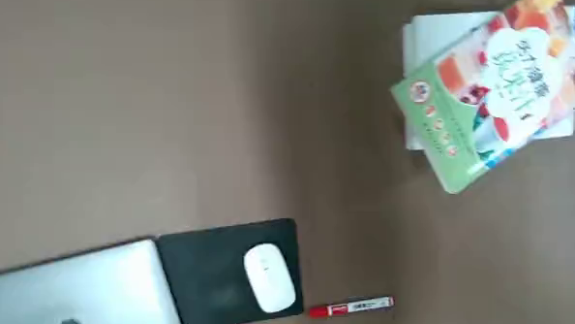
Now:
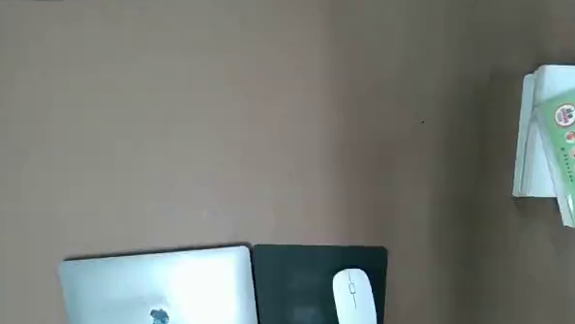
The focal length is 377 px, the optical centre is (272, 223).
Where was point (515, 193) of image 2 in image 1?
[408, 147]
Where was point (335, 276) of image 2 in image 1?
[246, 255]
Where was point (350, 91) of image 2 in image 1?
[232, 62]
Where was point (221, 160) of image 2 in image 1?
[105, 153]
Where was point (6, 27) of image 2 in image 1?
out of view
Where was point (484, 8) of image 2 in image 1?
out of view
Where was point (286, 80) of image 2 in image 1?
[160, 56]
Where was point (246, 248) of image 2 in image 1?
[151, 242]
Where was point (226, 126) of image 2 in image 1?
[104, 115]
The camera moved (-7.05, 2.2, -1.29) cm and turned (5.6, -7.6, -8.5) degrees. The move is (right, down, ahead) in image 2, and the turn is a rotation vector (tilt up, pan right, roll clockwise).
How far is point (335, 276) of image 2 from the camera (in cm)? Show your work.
Match in image 1: (246, 255)
Lens distortion: small
Without the rotation = (246, 255) rotated by (-5.6, 7.6, 8.5) degrees = (289, 292)
Disparity in x = 289 − 335 = -46 px
Pixels from centre = 289 − 272 = 17 px
Depth = (focal length × move right − pixels from centre × move ahead) / disparity = (377 × (-7.05) − 17 × (-1.29)) / (-46) = (-2657.85 − (-21.93)) / (-46) = -2635.92 / (-46) = 57.3 cm
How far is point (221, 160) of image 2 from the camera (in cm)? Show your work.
Match in image 1: (105, 153)
Lens distortion: small
Without the rotation = (105, 153) rotated by (-5.6, 7.6, 8.5) degrees = (172, 174)
Disparity in x = 172 − 221 = -49 px
Pixels from centre = 172 − 272 = -100 px
Depth = (focal length × move right − pixels from centre × move ahead) / disparity = (377 × (-7.05) − (-100) × (-1.29)) / (-49) = (-2657.85 − 129) / (-49) = -2786.85 / (-49) = 56.9 cm
